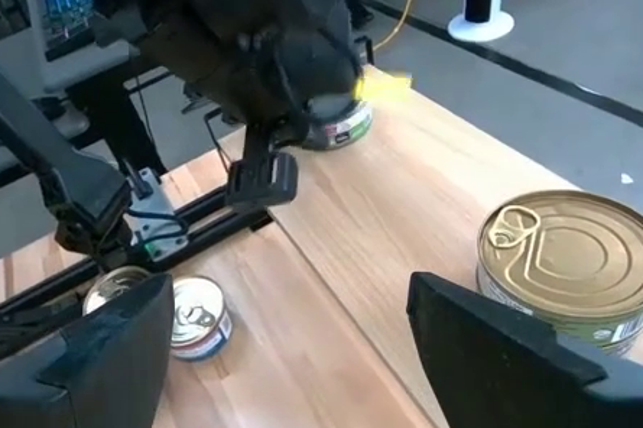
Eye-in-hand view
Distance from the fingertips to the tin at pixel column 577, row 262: 21 centimeters.
